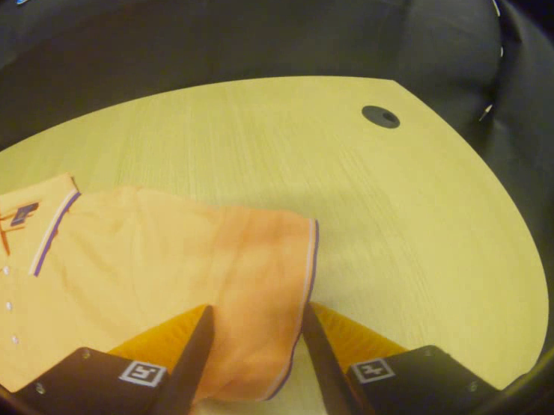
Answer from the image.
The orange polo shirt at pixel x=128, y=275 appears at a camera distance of 14cm.
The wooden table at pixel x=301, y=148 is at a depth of 23cm.
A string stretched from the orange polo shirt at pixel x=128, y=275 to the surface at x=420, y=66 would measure 60cm.
